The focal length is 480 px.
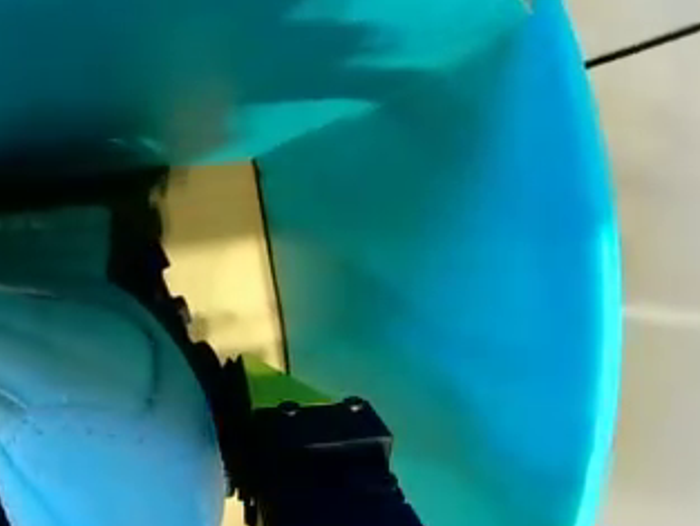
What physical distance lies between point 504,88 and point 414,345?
0.063 metres

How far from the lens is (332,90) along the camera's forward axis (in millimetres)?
93

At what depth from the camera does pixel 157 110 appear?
3.37 inches

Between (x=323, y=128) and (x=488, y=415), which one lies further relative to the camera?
(x=323, y=128)

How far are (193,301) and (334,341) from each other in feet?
0.185

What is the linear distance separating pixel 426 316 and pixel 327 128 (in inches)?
2.22

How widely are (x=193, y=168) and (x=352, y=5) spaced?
12.5 cm

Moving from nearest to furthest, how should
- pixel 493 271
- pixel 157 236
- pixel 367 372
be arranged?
pixel 493 271
pixel 367 372
pixel 157 236

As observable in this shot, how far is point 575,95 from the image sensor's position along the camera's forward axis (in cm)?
6.1

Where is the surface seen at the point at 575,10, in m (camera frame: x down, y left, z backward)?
(-0.576, -0.627, -0.989)

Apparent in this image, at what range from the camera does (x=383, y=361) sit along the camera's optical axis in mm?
127

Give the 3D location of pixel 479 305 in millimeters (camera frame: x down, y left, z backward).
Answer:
(9, -25, -90)

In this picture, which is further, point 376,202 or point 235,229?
point 235,229

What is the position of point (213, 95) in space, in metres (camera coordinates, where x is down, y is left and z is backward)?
(-0.032, 0.026, -0.084)

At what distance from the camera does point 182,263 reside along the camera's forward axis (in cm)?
16.5

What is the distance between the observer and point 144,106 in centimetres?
8.0

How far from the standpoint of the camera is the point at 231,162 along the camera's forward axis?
0.169 m

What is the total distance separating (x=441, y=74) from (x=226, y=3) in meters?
0.047

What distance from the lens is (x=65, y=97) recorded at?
2.54 inches

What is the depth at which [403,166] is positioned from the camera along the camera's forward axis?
0.101 meters

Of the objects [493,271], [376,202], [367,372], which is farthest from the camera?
[367,372]

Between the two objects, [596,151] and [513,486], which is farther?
[513,486]

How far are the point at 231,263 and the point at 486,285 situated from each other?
11.2 centimetres
